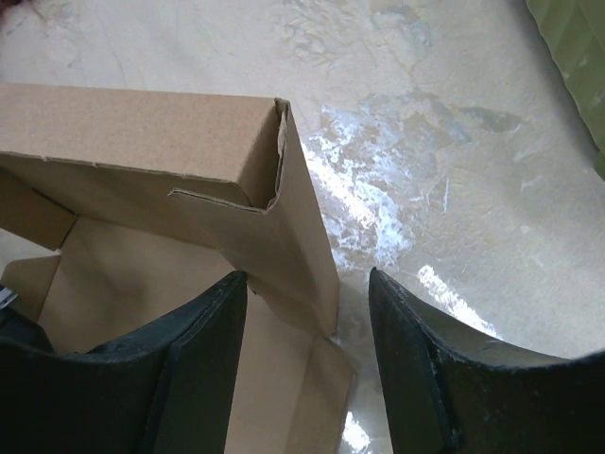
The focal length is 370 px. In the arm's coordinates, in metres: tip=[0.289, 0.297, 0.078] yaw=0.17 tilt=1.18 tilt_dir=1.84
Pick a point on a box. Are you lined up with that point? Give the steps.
Box: pixel (104, 172)
Where the gripper would land if lowered straight down: (306, 277)
Error right in the image ≈ -0.049 m
Error up in the image ≈ 0.024 m
Image right, in the arm's axes = (cos(yaw), sin(yaw)) = (cos(0.17), sin(0.17)) = (0.986, 0.169)
Image up, in the arm's axes = (-sin(yaw), cos(yaw)) = (-0.169, 0.986)
Move = error right · image right + error up · image up = -0.049 · (0.986, 0.169) + 0.024 · (-0.169, 0.986) = (-0.052, 0.015) m
Goal = tip + move = (0.289, 0.297) + (-0.052, 0.015) = (0.237, 0.312) m
Length of the move = √((-0.052)² + 0.015²) = 0.054 m
Lined up (within 0.02 m)? 0.054 ≥ 0.02, so no
